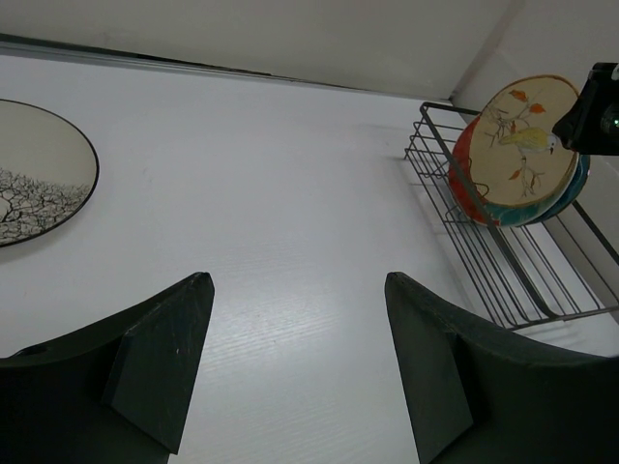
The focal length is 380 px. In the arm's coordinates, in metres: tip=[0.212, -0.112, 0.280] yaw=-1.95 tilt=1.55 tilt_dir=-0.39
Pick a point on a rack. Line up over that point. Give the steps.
Rack: pixel (525, 282)
Going straight down, the gripper lands at: (204, 423)
Error right in the picture ≈ 0.355 m
Error up in the picture ≈ 0.164 m
Picture right, in the arm's axes = (cos(yaw), sin(yaw)) = (cos(-1.95), sin(-1.95)) = (-0.370, -0.929)
Picture up, in the arm's axes = (-sin(yaw), cos(yaw)) = (0.929, -0.370)
Move = error right * picture right + error up * picture up = 0.355 * (-0.370, -0.929) + 0.164 * (0.929, -0.370) = (0.021, -0.390) m
Goal = tip + move = (0.212, -0.112) + (0.021, -0.390) = (0.233, -0.502) m
Length of the move = sqrt(0.021^2 + (-0.390)^2) = 0.391 m
Lined up to begin with (within 0.02 m)? 0.391 >= 0.02, so no
